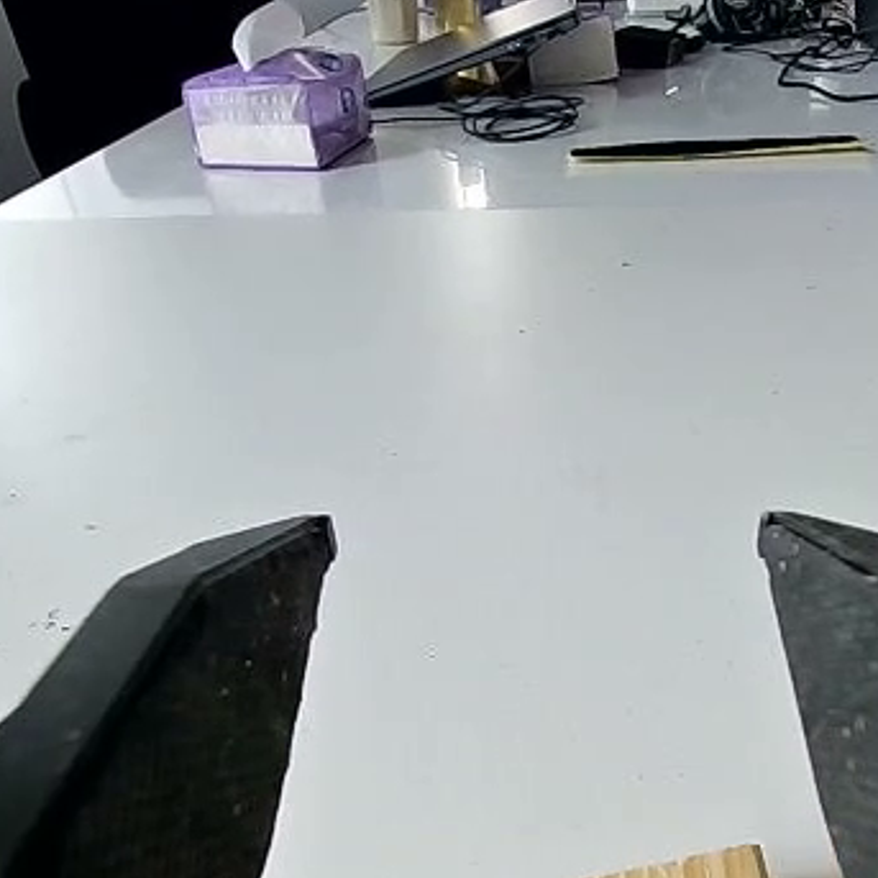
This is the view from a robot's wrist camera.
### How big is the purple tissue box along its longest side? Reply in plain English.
0.146 m or so.

